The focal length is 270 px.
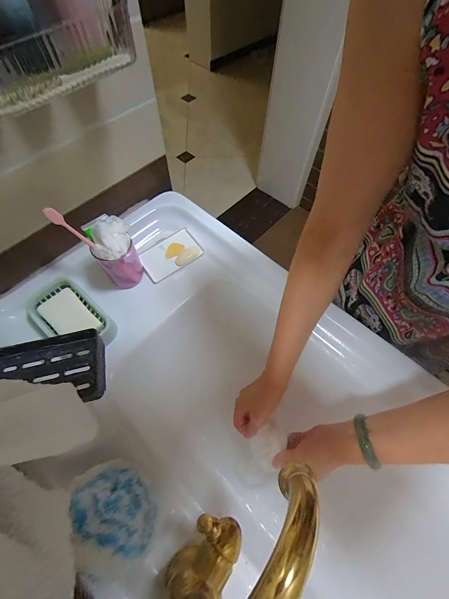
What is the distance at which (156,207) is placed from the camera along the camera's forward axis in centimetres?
56.8

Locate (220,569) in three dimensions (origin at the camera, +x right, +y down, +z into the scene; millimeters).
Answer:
(-4, 278, 275)

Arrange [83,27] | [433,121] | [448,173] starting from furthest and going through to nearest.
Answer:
[83,27], [448,173], [433,121]

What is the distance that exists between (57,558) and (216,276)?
42.7cm

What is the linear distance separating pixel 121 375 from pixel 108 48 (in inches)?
17.73

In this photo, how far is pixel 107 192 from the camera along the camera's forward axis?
499 mm

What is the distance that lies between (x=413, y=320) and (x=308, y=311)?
0.977ft

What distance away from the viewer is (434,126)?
0.213m

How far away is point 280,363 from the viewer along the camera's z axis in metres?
0.419

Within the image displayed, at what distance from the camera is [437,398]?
0.318m

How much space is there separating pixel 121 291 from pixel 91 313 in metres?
0.069

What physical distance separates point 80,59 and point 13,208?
0.229 meters

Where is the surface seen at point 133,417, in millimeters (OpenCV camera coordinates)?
(-161, 209, 474)

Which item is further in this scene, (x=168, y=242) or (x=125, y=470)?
(x=168, y=242)

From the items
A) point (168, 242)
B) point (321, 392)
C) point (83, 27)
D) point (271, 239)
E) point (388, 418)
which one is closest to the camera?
point (83, 27)

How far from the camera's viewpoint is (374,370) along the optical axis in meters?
0.453

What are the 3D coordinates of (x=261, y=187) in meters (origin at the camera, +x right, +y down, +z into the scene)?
(0.234, -0.717, 1.707)

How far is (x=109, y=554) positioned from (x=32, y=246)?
0.441m

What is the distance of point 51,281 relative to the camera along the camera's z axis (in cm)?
48.0

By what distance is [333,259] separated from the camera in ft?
1.214

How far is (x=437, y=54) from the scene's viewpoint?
0.565 feet

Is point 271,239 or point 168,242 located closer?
point 168,242

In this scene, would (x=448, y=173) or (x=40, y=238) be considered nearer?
(x=448, y=173)
